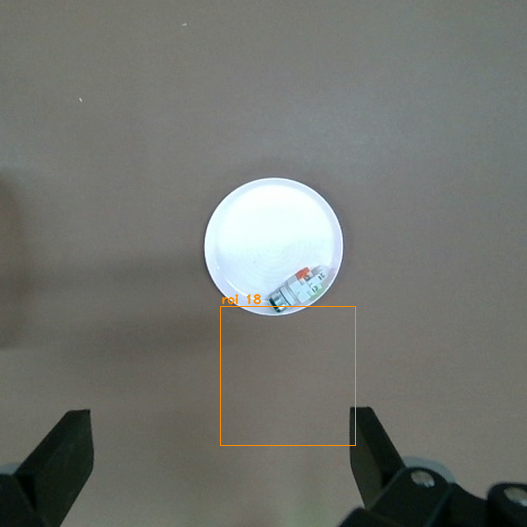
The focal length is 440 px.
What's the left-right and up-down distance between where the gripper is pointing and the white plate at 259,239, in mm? right: 28 millimetres; up: 34 millimetres
